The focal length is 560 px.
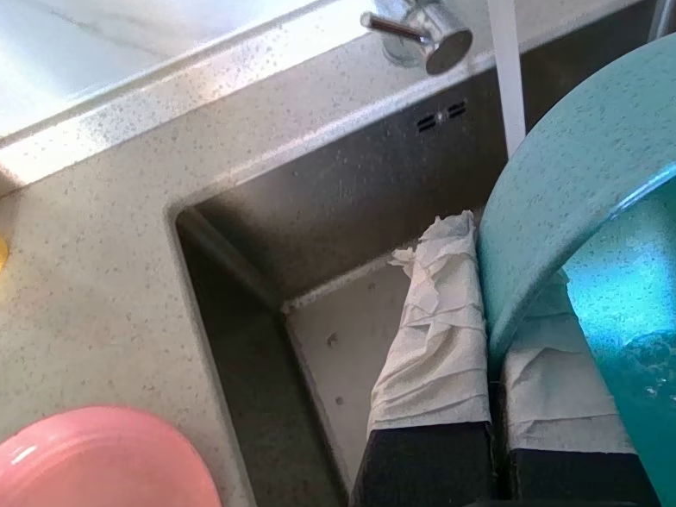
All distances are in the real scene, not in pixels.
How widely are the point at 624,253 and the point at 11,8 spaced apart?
47.9cm

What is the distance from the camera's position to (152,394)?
0.42 metres

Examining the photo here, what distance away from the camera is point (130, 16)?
0.49 m

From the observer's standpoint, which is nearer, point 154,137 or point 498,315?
point 498,315

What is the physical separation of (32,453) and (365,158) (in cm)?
34.8

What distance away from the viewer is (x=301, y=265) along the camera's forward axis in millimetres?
629

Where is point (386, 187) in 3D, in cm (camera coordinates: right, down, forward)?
(5.3, -6.8, 58.1)

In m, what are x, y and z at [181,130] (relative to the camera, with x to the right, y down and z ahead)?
(-0.143, -0.115, 0.552)

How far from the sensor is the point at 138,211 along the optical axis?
51.6 centimetres

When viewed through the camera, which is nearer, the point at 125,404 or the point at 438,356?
the point at 438,356

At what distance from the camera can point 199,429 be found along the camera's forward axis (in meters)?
0.40

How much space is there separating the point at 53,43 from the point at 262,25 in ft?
0.55

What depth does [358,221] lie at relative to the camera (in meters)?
0.61

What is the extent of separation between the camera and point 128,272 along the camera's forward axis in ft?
1.59

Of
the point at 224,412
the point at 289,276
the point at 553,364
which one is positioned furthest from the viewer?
the point at 289,276

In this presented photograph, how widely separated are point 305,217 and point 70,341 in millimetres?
231

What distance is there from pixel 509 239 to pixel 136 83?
19.51 inches

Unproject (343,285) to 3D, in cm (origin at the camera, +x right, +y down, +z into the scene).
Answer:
(0.9, 3.9, 67.4)

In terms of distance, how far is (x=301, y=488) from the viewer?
1.502ft

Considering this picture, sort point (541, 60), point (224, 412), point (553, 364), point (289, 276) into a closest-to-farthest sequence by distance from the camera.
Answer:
point (553, 364) → point (224, 412) → point (541, 60) → point (289, 276)

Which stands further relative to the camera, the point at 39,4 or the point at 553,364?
the point at 39,4

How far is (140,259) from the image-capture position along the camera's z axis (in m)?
0.49

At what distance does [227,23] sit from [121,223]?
19.8cm
